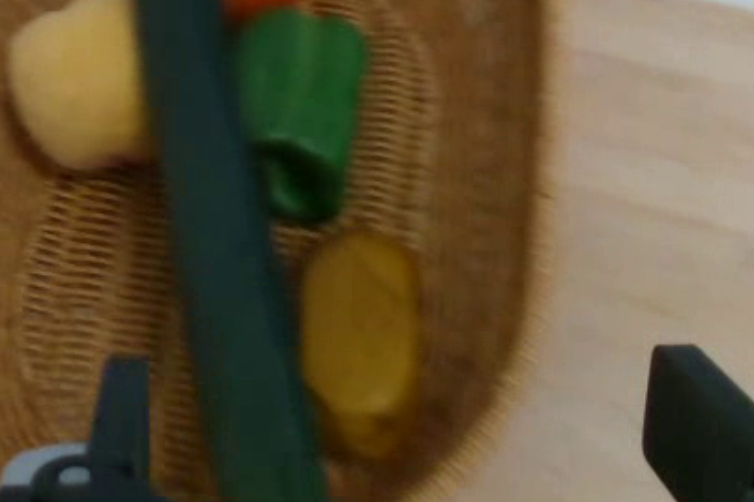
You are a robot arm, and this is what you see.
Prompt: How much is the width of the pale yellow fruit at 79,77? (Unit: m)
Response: I'd estimate 0.056 meters.

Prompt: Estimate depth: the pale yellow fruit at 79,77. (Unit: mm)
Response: Roughly 463 millimeters from the viewpoint.

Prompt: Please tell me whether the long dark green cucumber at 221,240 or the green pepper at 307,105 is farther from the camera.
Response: The green pepper is more distant.

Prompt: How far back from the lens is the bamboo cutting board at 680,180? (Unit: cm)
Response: The camera is 50.5 centimeters from the bamboo cutting board at 680,180.

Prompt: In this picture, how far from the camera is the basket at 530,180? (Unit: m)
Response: I'd say 0.438 meters.

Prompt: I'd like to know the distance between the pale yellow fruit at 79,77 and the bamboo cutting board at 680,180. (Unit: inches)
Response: ~10.5 inches

